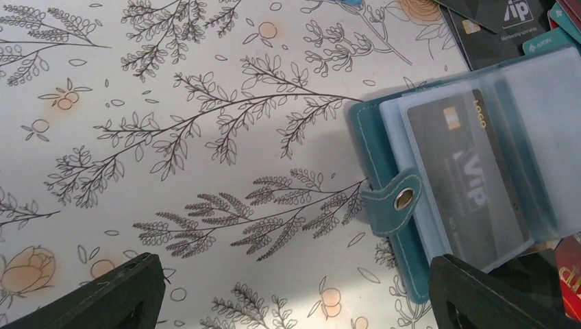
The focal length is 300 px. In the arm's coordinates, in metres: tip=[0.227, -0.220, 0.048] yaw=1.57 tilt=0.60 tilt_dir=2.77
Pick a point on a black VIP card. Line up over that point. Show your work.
Black VIP card: at (456, 171)
Spot straight below the gripper: (275, 249)
Offset right in the image ≈ 0.088 m
Offset up in the image ≈ 0.036 m
Image right, in the arm's axes = (cos(yaw), sin(yaw)) = (cos(1.57), sin(1.57)) = (0.001, 1.000)
Image up, in the arm's axes = (-sin(yaw), cos(yaw)) = (-1.000, 0.001)
Move = offset right × image right + offset up × image up = 0.088 × (0.001, 1.000) + 0.036 × (-1.000, 0.001) = (-0.036, 0.088) m
Goal = tip + move = (0.227, -0.220) + (-0.036, 0.088) = (0.191, -0.132) m
Distance to move = √((-0.036)² + 0.088²) = 0.095 m
Lined up to begin with (within 0.02 m)? 0.095 ≥ 0.02, so no
